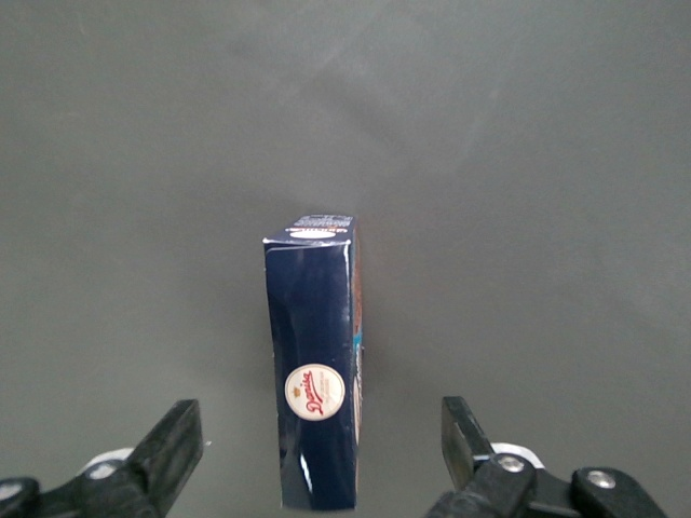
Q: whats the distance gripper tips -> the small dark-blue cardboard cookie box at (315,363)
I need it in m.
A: I'd put it at 0.029 m.
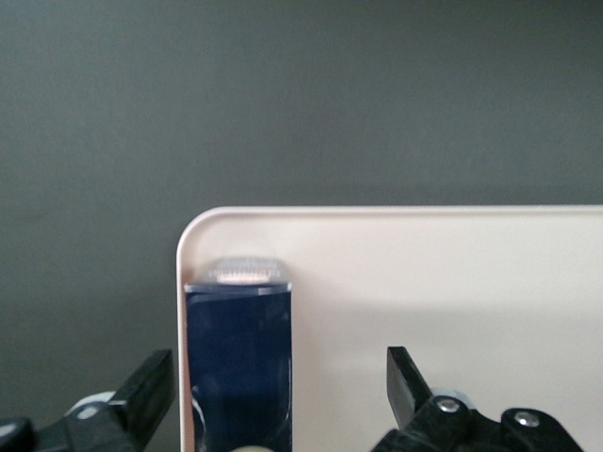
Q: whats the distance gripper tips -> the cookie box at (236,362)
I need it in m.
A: I'd put it at 0.019 m.
